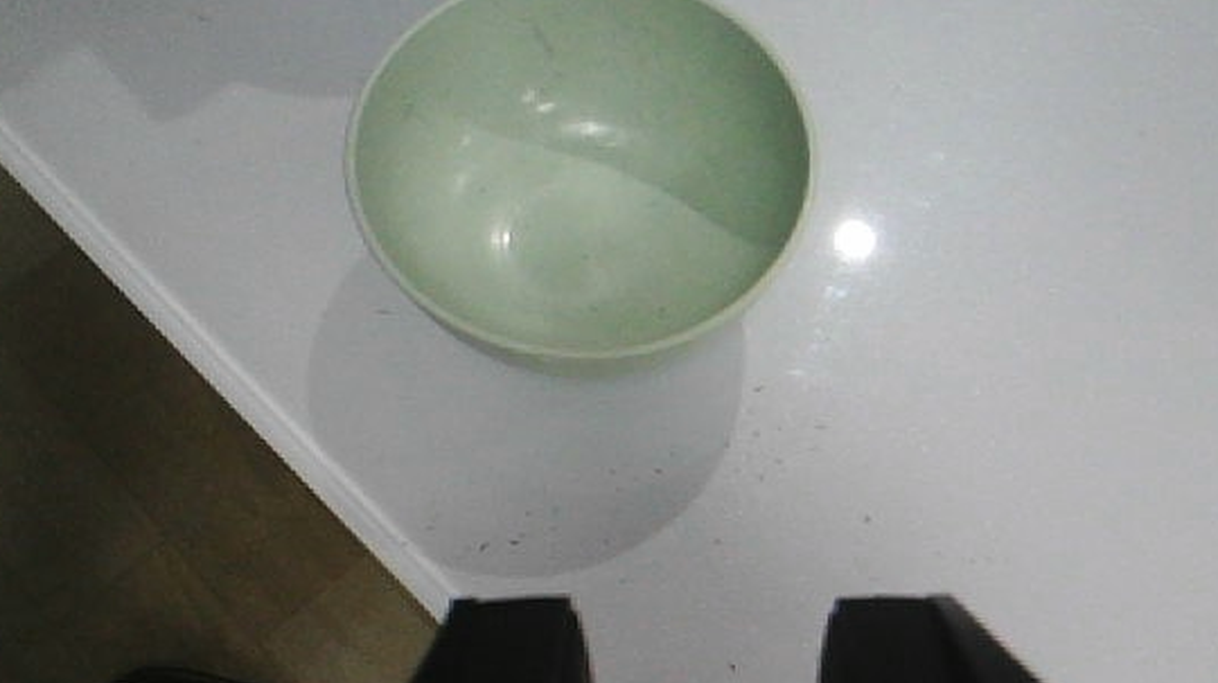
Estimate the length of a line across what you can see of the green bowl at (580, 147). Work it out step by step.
True span ≈ 12.7 cm
Edge pixels: (348, 165), (808, 165)
Apparent span = 808 − 348 = 460 px
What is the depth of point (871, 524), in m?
0.34
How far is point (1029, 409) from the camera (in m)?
0.36
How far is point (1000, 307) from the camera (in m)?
0.38
